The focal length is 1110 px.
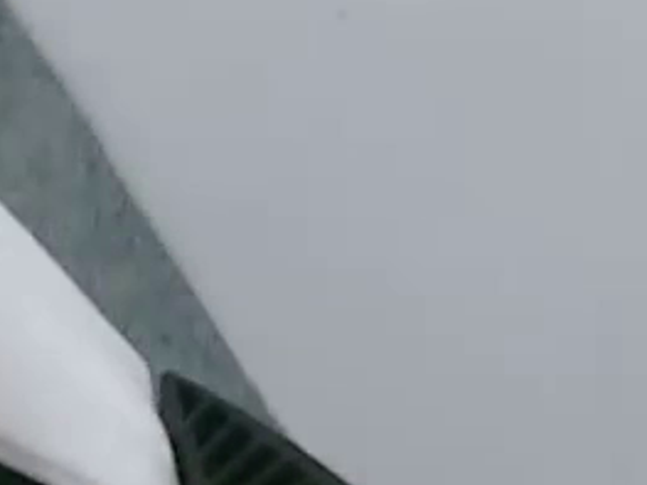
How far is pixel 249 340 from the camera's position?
529mm

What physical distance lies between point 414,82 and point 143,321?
16.2 cm

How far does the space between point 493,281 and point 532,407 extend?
0.07m

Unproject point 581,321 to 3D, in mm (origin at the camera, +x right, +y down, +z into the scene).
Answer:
(103, 31, 460)

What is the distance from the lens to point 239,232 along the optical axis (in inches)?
19.11

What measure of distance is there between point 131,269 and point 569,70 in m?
0.20

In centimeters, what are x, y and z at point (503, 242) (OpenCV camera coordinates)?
(7.0, 0.0, 44.6)

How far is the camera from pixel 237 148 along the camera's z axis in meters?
0.46

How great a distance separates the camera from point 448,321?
1.581ft

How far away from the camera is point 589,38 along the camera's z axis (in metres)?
0.38

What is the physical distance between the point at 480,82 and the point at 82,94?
0.17 m

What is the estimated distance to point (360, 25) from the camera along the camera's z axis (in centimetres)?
40.3

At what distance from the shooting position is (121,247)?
0.48 meters

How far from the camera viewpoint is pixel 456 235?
0.45 m

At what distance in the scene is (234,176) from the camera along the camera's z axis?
466 millimetres

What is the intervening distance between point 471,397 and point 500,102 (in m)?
0.16

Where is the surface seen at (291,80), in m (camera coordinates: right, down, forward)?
(-0.012, -0.063, 0.426)

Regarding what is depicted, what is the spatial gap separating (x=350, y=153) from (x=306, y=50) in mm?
48
